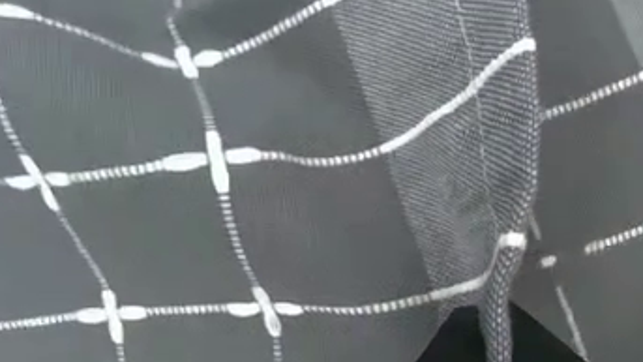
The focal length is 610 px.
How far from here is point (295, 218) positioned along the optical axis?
0.14 m

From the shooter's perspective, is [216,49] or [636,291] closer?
[636,291]

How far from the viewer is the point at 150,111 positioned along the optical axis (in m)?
0.15

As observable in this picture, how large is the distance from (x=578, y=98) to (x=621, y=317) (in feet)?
0.16

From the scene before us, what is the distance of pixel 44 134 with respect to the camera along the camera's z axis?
15.2 cm

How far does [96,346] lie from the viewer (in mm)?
148

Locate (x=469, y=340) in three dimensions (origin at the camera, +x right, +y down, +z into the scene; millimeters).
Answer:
(21, 23, 84)

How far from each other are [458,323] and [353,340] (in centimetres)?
4.7

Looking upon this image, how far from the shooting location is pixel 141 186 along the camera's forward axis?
14.6 cm

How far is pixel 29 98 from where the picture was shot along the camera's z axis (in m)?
0.15

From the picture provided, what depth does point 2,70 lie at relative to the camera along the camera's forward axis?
0.505 ft

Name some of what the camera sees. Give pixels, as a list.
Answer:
- towel (503, 271)

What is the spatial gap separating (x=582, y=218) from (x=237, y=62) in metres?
0.08

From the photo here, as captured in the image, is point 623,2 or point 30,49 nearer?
point 623,2

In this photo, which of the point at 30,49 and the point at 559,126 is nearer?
the point at 559,126

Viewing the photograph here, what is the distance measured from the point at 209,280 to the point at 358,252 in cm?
3.5

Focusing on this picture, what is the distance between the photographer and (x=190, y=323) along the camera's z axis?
0.14 metres

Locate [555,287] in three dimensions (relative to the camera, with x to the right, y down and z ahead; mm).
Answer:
(50, 23, 123)
